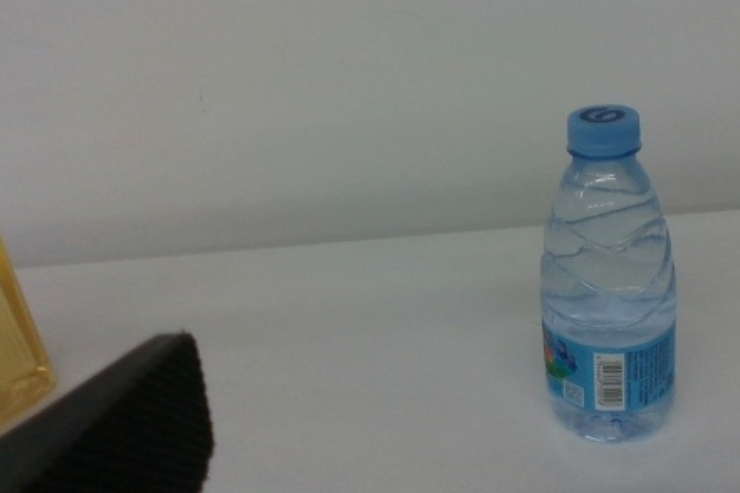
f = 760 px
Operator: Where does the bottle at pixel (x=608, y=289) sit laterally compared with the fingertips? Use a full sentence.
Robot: The left/right displacement of the bottle at pixel (x=608, y=289) relative to the tool tip is 2.1 inches to the right.
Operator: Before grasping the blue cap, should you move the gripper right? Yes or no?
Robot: Yes.
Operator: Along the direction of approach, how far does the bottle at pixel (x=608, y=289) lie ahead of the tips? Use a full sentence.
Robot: The along-axis distance from the fingertips to the bottle at pixel (x=608, y=289) works out to 7.8 inches.
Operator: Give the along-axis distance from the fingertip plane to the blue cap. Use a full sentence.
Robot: The forward offset of the blue cap from the gripper's fingertips along the approach axis is 8.0 inches.
